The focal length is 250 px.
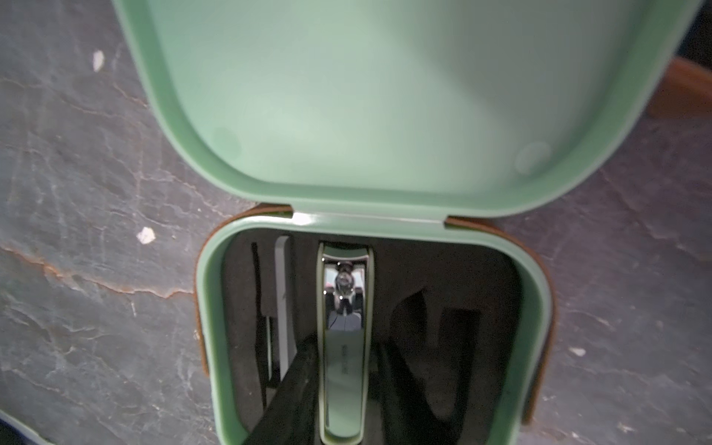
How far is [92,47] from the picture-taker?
3.42 inches

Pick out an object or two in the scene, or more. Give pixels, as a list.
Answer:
- black insert (442, 278)

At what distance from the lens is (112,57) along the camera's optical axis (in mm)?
87

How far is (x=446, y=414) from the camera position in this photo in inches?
3.82

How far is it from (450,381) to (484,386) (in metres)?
0.01

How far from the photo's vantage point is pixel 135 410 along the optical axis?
12.9cm

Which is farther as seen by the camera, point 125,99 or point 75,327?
point 75,327

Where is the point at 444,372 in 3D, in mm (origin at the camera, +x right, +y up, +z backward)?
(35, -54, -93)

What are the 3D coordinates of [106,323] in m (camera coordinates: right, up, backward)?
(-0.114, -0.047, -0.116)

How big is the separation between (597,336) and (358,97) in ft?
0.38

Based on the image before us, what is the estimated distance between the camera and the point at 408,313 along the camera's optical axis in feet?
0.29

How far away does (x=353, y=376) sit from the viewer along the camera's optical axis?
0.09 meters

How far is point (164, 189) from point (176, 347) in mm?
69

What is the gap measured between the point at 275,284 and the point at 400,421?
0.175 ft

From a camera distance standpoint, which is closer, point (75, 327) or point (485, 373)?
point (485, 373)

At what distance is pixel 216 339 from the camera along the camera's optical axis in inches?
3.54

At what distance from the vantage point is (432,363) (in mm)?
92
